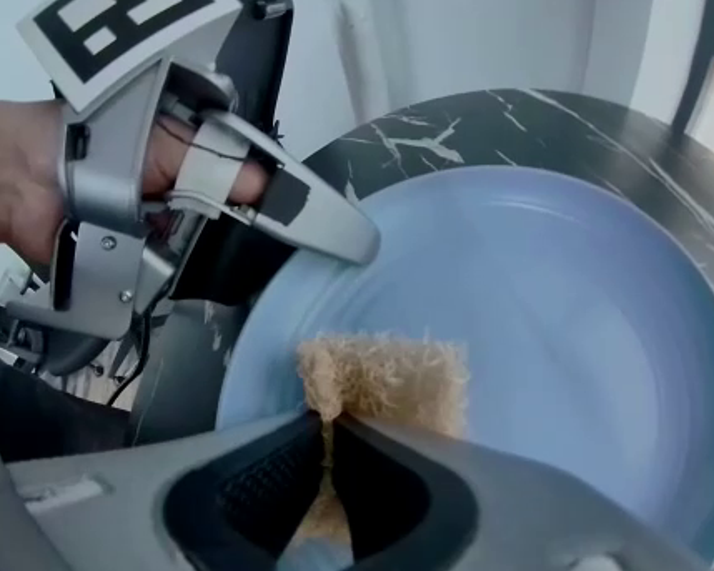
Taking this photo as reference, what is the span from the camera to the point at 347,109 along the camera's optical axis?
0.87 metres

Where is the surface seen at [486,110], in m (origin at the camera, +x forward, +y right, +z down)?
(0.247, 0.156, -0.204)

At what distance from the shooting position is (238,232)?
129 millimetres

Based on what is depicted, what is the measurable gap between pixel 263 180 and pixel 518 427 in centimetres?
15.1

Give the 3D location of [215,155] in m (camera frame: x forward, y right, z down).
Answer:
(0.076, -0.050, -0.047)

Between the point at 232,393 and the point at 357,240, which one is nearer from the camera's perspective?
the point at 232,393

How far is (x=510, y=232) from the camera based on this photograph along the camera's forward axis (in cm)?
13.8

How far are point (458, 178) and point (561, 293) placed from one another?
3.41 inches

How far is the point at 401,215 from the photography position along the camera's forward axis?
14.7 centimetres

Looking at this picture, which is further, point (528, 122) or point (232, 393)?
point (528, 122)

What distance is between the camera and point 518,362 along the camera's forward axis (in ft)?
0.36

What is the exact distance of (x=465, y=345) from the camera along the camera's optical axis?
120 millimetres

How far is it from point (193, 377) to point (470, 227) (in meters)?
0.20

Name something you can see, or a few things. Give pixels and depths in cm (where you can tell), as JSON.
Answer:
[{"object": "tan sponge", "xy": [388, 380], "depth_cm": 10.9}, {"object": "blue plate", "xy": [580, 343]}]

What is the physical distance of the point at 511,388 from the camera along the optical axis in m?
0.10

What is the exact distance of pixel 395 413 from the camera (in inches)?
4.25

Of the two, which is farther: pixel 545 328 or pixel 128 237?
pixel 545 328

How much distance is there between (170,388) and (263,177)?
156 millimetres
